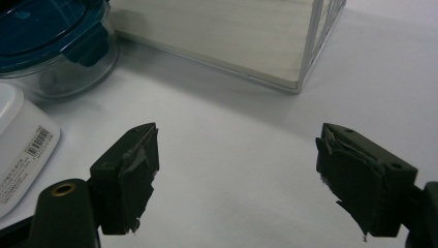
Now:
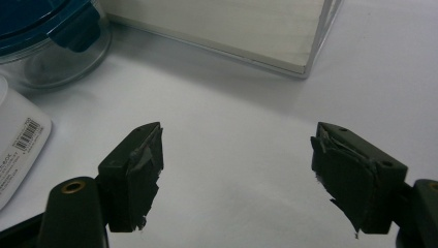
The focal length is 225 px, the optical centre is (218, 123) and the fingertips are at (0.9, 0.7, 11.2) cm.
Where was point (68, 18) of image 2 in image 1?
[80, 36]
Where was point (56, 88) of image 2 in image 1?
[66, 98]
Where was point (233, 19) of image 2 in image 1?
[232, 36]
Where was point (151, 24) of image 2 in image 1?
[155, 40]
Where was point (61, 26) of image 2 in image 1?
[73, 43]
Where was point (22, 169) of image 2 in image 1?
[31, 174]
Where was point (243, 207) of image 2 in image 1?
[234, 214]
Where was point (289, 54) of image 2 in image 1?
[282, 70]
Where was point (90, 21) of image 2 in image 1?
[99, 38]
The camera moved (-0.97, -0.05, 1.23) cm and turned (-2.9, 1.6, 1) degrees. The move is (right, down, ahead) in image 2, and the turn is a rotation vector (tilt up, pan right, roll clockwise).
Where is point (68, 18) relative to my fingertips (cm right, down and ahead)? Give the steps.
Match in image 1: (80, 36)
Lens distortion: small
With the camera's turn undone = (80, 36) rotated by (2.9, -1.6, -1) degrees = (66, 24)
Parallax in y = 24 - 18 = 6 px, too small to triangulate
Depth ≈ 19.3 cm
Right of the camera ≈ -13.0 cm
Down from the camera ≈ -9.1 cm
Offset = (right, down, depth) - fingertips = (-13.0, -9.1, 19.3) - (0.9, 0.7, 11.2) = (-13.9, -9.8, 8.1) cm
Is that point where the fingertips would close? no
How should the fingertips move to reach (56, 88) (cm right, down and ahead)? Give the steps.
Match in image 1: (66, 98)
Lens distortion: small
With the camera's turn undone = (66, 98) rotated by (2.9, -1.6, -1) degrees = (55, 89)
Parallax in x = 55 - 56 = -1 px, too small to triangulate
Depth ≈ 24.5 cm
Right of the camera ≈ -17.8 cm
Down from the camera ≈ -3.9 cm
Offset = (right, down, depth) - fingertips = (-17.8, -3.9, 24.5) - (0.9, 0.7, 11.2) = (-18.7, -4.6, 13.3) cm
Is that point where the fingertips would close? no
